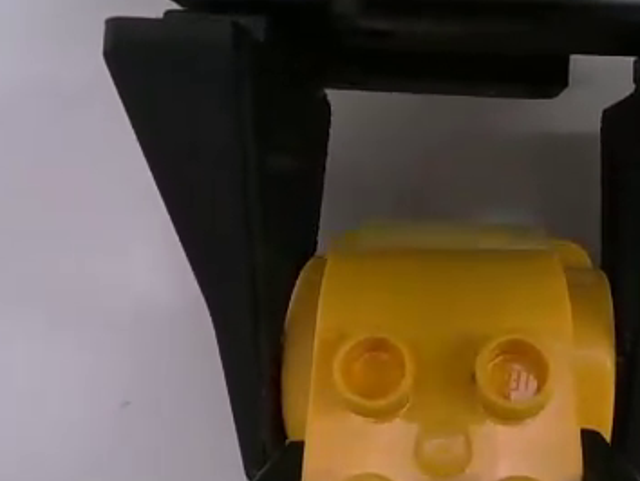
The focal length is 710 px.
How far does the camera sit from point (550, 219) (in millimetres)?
151

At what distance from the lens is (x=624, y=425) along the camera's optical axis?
105 millimetres

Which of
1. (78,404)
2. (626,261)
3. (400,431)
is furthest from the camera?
(78,404)

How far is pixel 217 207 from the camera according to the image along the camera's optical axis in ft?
0.325

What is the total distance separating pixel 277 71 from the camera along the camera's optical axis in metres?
0.101

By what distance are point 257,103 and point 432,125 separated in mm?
80

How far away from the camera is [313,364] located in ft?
0.296

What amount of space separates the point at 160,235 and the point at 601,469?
0.383ft

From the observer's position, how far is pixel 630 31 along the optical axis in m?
0.083

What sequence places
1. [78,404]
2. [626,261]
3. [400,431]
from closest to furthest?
[400,431] < [626,261] < [78,404]

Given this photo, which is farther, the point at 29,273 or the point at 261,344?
the point at 29,273

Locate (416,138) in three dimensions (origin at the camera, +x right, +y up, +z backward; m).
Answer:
(0.023, 0.024, -0.166)

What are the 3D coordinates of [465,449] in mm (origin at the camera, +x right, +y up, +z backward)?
(17, -25, -82)

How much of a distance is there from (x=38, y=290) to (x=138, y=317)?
25mm

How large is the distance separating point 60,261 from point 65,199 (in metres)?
0.016

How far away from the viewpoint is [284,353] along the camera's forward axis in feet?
0.350

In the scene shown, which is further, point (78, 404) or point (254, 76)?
point (78, 404)

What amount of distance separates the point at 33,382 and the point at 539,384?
114 mm

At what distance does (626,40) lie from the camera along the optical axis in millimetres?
88

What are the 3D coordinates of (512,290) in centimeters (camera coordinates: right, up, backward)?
(2.5, -0.7, -9.0)

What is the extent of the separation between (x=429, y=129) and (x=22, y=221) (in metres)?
0.098

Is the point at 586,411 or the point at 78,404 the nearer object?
the point at 586,411

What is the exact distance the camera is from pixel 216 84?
9.1cm
